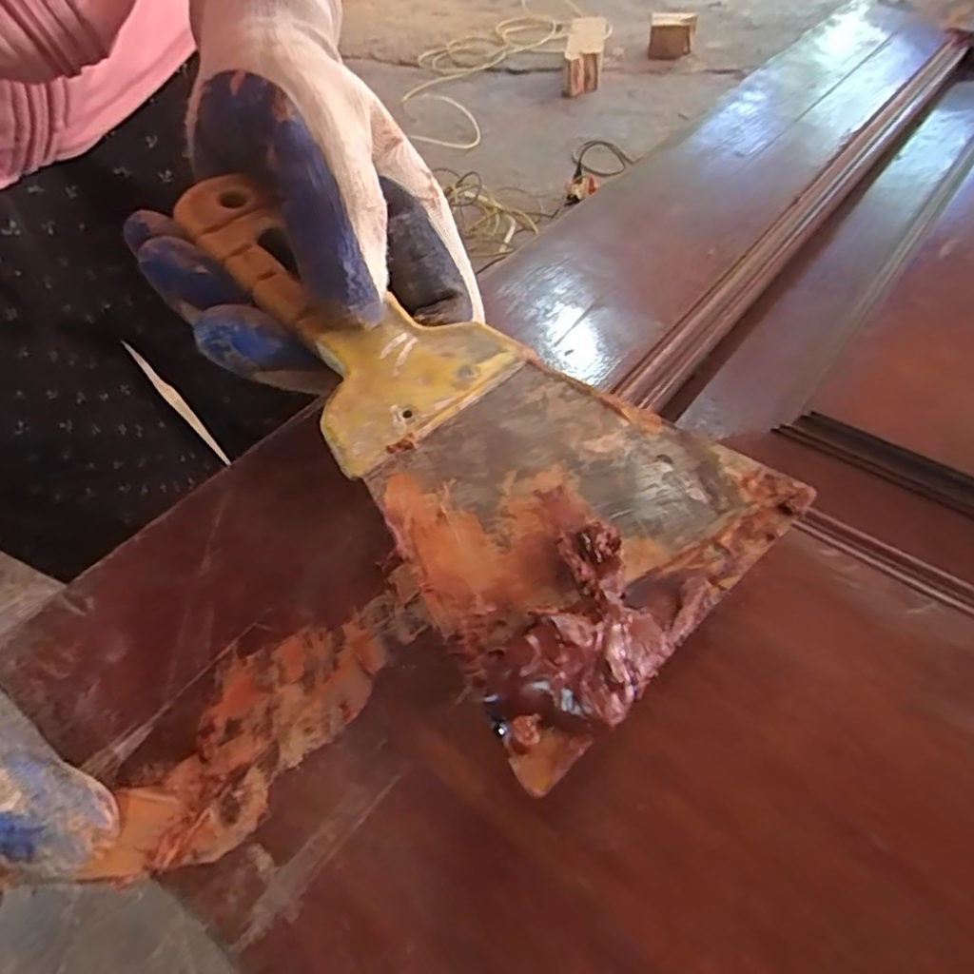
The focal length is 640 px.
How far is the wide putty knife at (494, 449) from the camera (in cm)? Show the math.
Opposite edges: (179, 198), (687, 638)
Actual size across the line of sight ~ 18.0 cm
Apparent size = sqrt((687 - 179)**2 + (638 - 198)**2) = 672 px
Distance from the camera = focal length * actual size / apparent size = 640 * 18.0 / 672 = 17.1 cm
